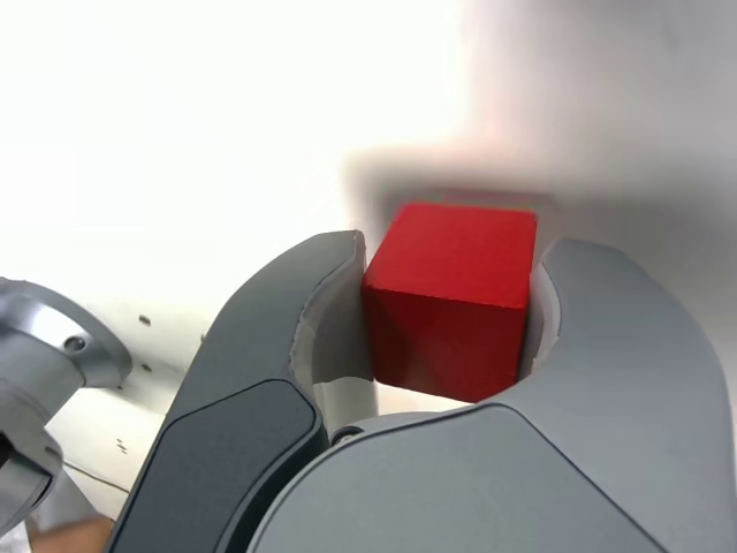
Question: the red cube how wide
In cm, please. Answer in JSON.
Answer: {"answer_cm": 3.7}

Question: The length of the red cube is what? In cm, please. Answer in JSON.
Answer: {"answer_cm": 5.3}

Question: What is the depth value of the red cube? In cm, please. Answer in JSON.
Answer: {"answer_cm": 10.0}

